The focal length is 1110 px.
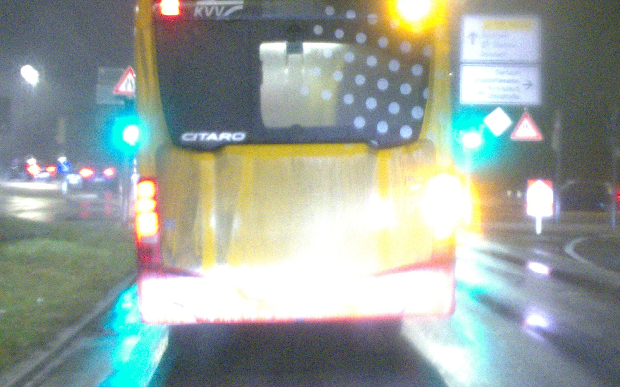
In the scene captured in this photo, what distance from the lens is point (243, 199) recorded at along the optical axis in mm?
8088

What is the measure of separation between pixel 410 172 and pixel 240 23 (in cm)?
165

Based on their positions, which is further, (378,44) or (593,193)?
(593,193)

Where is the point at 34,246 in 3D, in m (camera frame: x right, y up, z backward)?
(-4.46, -0.93, -18.08)

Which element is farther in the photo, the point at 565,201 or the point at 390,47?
the point at 565,201

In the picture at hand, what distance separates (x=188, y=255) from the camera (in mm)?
8090

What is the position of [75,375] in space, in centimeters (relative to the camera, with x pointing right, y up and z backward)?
(-177, -141, -846)

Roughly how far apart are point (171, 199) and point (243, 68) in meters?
1.09

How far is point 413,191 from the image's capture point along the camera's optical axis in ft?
26.8

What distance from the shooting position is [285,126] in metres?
8.07

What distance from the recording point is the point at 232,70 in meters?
8.10

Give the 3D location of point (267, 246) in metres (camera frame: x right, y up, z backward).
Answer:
(-0.30, -0.41, -8.10)

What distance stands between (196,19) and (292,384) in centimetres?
274

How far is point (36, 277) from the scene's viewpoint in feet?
45.8

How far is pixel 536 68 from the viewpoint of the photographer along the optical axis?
1208 inches

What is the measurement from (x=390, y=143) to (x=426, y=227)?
68 centimetres

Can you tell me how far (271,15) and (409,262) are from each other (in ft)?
6.81

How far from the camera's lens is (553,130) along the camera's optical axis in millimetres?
30592

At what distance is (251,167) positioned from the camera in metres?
8.07

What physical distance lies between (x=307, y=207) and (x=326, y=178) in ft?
0.84
